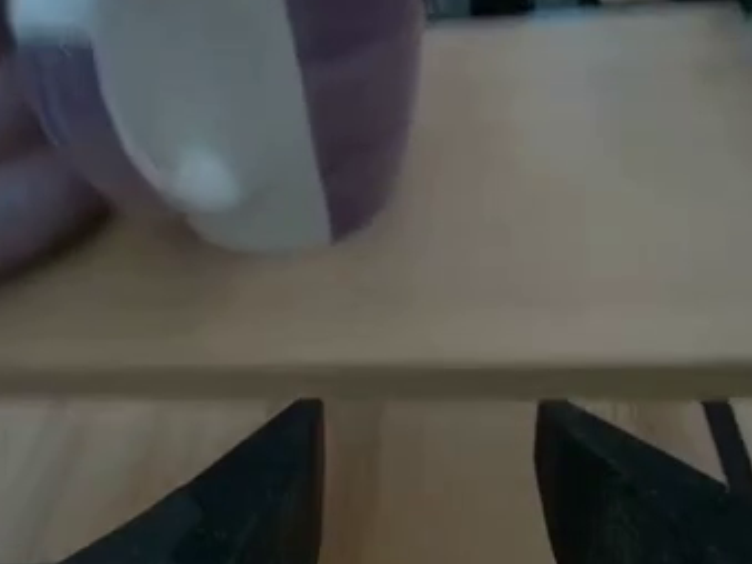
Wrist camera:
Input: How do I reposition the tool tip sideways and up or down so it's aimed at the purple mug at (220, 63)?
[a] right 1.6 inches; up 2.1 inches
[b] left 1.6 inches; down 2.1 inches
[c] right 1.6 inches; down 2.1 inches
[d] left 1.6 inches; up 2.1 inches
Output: d
